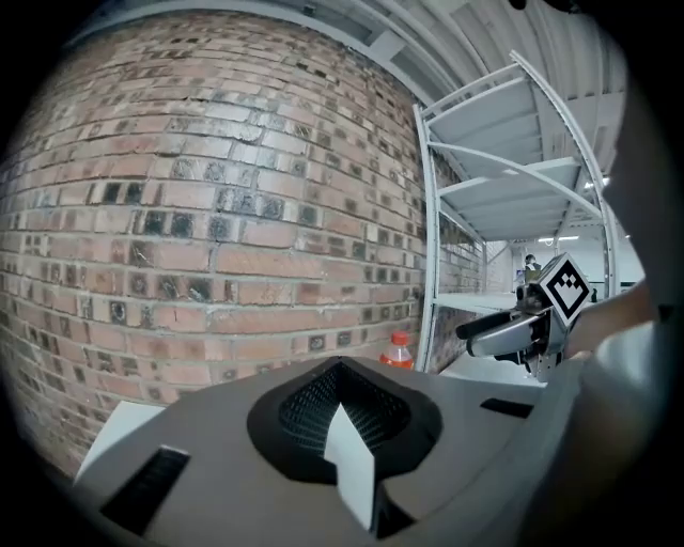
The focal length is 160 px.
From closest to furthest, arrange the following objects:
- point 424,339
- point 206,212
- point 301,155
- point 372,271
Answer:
point 206,212 < point 301,155 < point 372,271 < point 424,339

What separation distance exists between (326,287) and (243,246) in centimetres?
21.1

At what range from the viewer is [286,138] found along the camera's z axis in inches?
13.06

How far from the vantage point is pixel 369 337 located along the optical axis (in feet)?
1.536

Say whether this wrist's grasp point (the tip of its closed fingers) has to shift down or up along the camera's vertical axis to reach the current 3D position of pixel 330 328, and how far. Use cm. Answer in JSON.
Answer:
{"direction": "down", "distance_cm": 9.2}

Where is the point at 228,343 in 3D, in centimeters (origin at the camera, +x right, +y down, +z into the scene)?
(-23.3, 14.8, 27.9)

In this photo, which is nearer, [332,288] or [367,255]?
[332,288]

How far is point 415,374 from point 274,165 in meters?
0.439

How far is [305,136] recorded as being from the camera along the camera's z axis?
0.356m

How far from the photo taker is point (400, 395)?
0.052 metres

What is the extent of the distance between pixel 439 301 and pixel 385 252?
0.877 feet

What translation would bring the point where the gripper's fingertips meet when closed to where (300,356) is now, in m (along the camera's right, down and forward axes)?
(-0.105, 0.151, 0.250)

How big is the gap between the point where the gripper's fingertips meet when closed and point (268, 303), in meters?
0.270

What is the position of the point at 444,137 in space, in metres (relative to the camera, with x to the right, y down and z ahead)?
(0.561, -0.735, 0.640)

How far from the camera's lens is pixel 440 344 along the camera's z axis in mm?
733

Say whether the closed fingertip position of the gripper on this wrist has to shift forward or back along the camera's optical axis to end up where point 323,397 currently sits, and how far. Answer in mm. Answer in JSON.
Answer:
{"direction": "back", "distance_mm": 34}

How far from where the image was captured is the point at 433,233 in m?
0.551

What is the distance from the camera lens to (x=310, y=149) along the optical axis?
365 mm

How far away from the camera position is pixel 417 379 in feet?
0.215

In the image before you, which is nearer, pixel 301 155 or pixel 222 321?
pixel 222 321

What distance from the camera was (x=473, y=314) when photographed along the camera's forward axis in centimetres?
104.2

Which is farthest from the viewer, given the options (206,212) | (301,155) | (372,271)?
(372,271)

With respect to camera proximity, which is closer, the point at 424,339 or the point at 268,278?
the point at 268,278

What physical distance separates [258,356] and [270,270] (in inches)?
7.54

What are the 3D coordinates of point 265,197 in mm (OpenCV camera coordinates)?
(-165, -164, 318)

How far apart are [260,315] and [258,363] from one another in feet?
0.368

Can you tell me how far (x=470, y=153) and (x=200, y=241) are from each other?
2.759 ft
